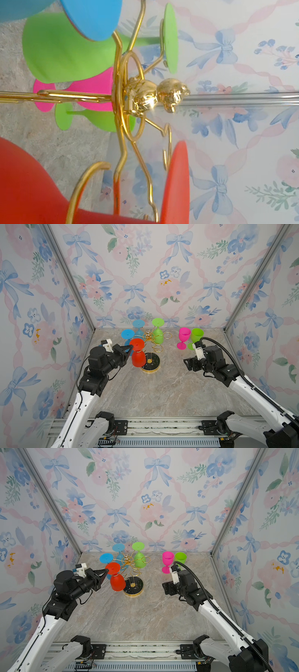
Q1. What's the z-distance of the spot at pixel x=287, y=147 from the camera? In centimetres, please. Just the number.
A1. 86.0

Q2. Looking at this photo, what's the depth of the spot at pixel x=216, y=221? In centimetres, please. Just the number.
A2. 81.5

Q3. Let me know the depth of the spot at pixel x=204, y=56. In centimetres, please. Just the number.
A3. 80.1

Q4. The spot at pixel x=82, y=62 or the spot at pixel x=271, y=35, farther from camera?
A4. spot at pixel x=271, y=35

